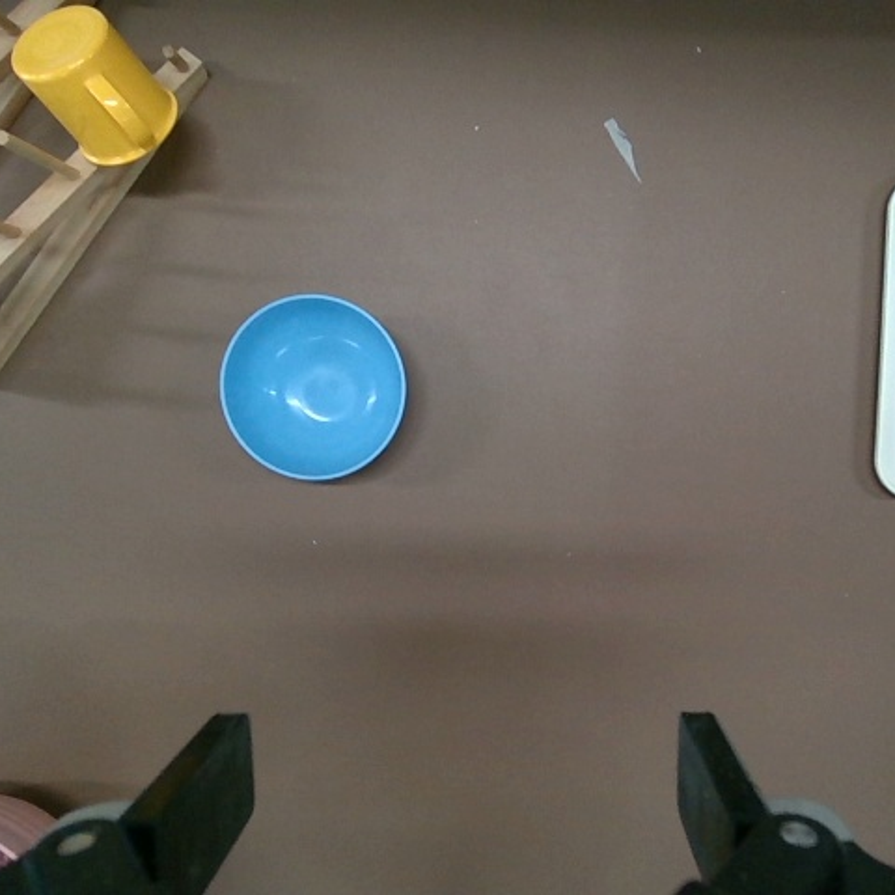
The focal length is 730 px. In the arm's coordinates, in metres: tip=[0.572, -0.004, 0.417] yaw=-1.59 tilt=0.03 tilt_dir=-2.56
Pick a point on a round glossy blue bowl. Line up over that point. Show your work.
Round glossy blue bowl: at (314, 383)
Where the gripper would land: (493, 476)
Error right in the picture: about -0.137 m
Error up in the picture: about 0.077 m
Picture right, in the arm's axes = (cos(yaw), sin(yaw)) = (cos(-1.59), sin(-1.59)) = (-0.019, -1.000)
Picture up, in the arm's axes = (-sin(yaw), cos(yaw)) = (1.000, -0.019)
Move = error right * picture right + error up * picture up = -0.137 * (-0.019, -1.000) + 0.077 * (1.000, -0.019) = (0.080, 0.136) m
Target = tip + move = (0.572, -0.004) + (0.080, 0.136) = (0.652, 0.132) m
Length of the move = sqrt(0.080^2 + 0.136^2) = 0.158 m
Already lined up (within 0.02 m)? 0.158 >= 0.02, so no
